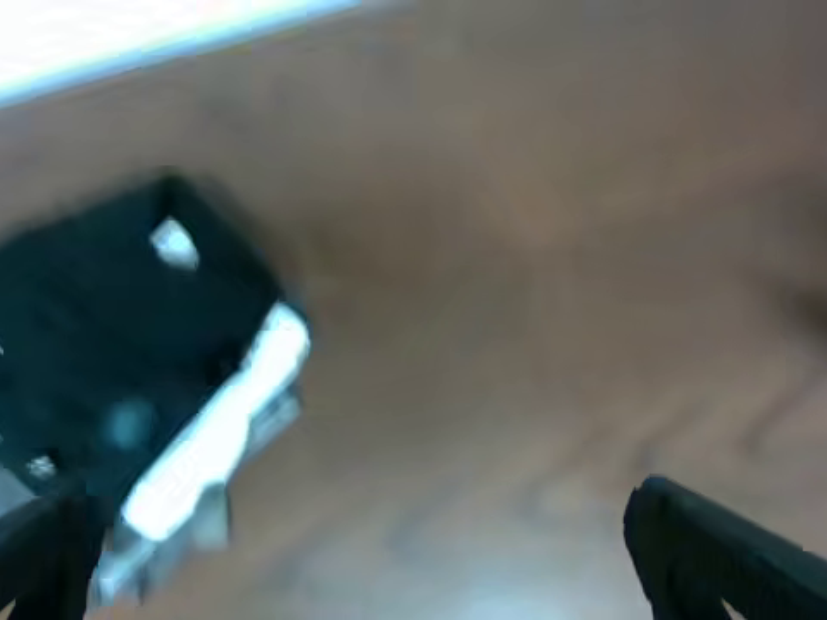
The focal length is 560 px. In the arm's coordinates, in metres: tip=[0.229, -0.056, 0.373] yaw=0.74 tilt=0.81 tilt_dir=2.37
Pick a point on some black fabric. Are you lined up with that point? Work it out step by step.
Black fabric: at (92, 328)
Going straight down, the gripper lands at: (391, 516)
Error right in the picture ≈ -0.201 m
Error up in the picture ≈ 0.118 m
Picture right, in the arm's axes = (cos(yaw), sin(yaw)) = (cos(0.74), sin(0.74)) = (0.738, 0.674)
Picture up, in the arm's axes = (-sin(yaw), cos(yaw)) = (-0.674, 0.738)
Move = error right × picture right + error up × picture up = -0.201 × (0.738, 0.674) + 0.118 × (-0.674, 0.738) = (-0.228, -0.048) m
New position = tip + move = (0.229, -0.056) + (-0.228, -0.048) = (0.001, -0.104) m
Distance to move = √((-0.228)² + (-0.048)²) = 0.233 m
Lined up (within 0.02 m)? 0.233 ≥ 0.02, so no
